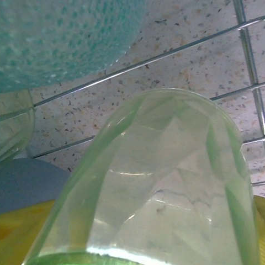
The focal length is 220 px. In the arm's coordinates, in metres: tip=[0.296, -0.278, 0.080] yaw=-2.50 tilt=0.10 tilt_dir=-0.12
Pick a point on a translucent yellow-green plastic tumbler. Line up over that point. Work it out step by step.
Translucent yellow-green plastic tumbler: pixel (158, 182)
Where the gripper would land: (157, 142)
Offset right in the image ≈ 0.004 m
Offset up in the image ≈ 0.027 m (as if seen from straight overhead; perspective puts the point's pixel below the landing spot)
Image right, in the arm's axes = (cos(yaw), sin(yaw)) = (cos(-2.50), sin(-2.50)) = (-0.801, -0.598)
Image up, in the arm's axes = (-sin(yaw), cos(yaw)) = (0.598, -0.801)
Move = offset right · image right + offset up · image up = 0.004 · (-0.801, -0.598) + 0.027 · (0.598, -0.801) = (0.013, -0.024) m
New position = tip + move = (0.296, -0.278) + (0.013, -0.024) = (0.309, -0.302) m
Length of the move = √(0.013² + (-0.024)²) = 0.027 m
Lined up already (within 0.02 m)? 0.027 ≥ 0.02, so no
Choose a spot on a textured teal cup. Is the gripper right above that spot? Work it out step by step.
Textured teal cup: pixel (42, 38)
Where the gripper would land: (157, 142)
Offset right in the image ≈ -0.023 m
Offset up in the image ≈ 0.068 m
Image right, in the arm's axes = (cos(yaw), sin(yaw)) = (cos(-2.50), sin(-2.50)) = (-0.801, -0.598)
Image up, in the arm's axes = (-sin(yaw), cos(yaw)) = (0.598, -0.801)
Move = offset right · image right + offset up · image up = -0.023 · (-0.801, -0.598) + 0.068 · (0.598, -0.801) = (0.059, -0.041) m
New position = tip + move = (0.296, -0.278) + (0.059, -0.041) = (0.355, -0.319) m
Length of the move = √(0.059² + (-0.041)²) = 0.072 m
Lined up (within 0.02 m)? 0.072 ≥ 0.02, so no
